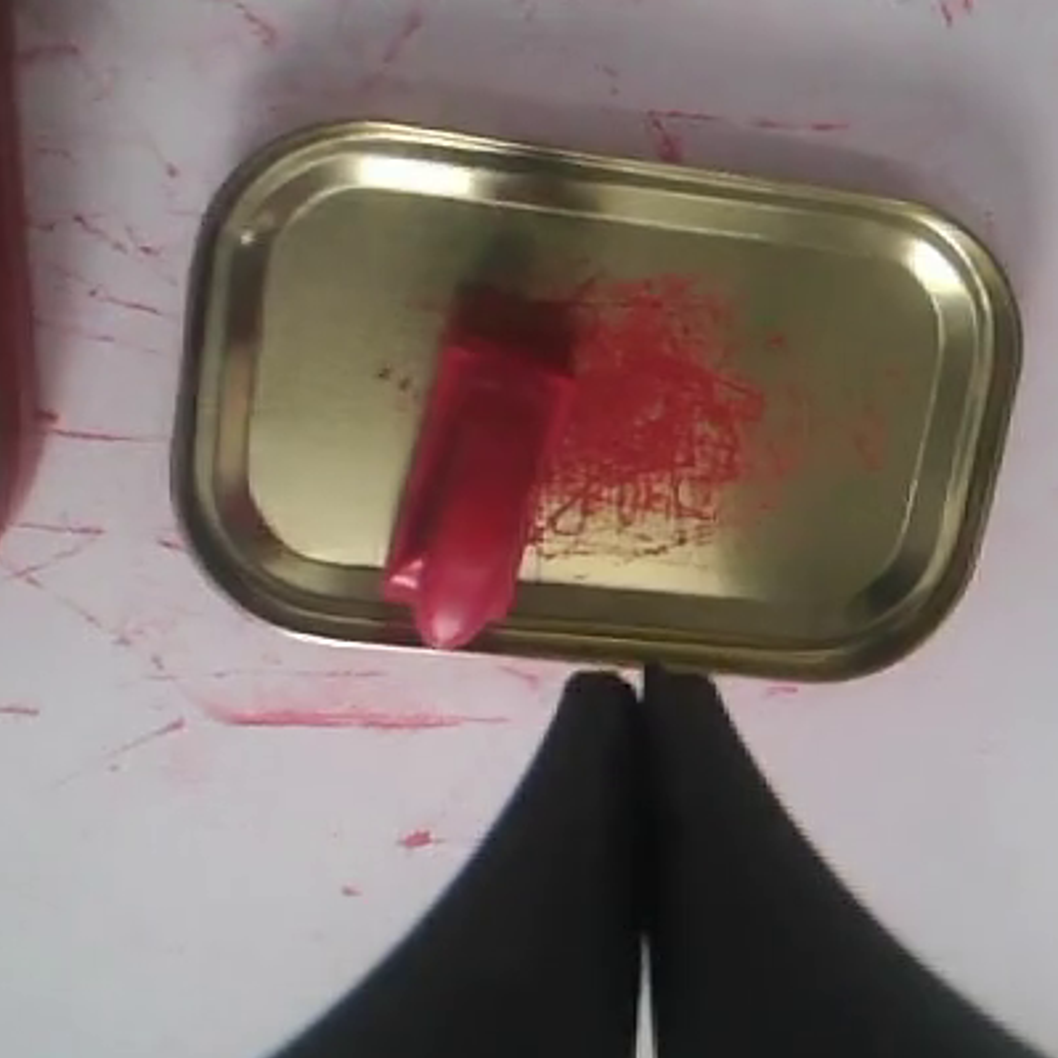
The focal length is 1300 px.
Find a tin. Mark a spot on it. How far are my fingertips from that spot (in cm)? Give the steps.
Where the fingertips would meet: pixel (637, 768), depth: about 12.0 cm
Tin: pixel (767, 486), depth: about 23.0 cm
Ahead = object depth - fingertip depth = 23.0 - 12.0 = 11.0 cm
Right of the fingertips: about 2.5 cm
Down from the fingertips: about -2.0 cm
Total distance = sqrt(ahead^2 + right^2 + down^2) = sqrt(11.0^2 + 2.5^2 + (-2.0)^2) = 11.5 cm
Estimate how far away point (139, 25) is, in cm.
20.4
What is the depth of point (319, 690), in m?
0.229
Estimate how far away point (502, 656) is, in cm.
23.0
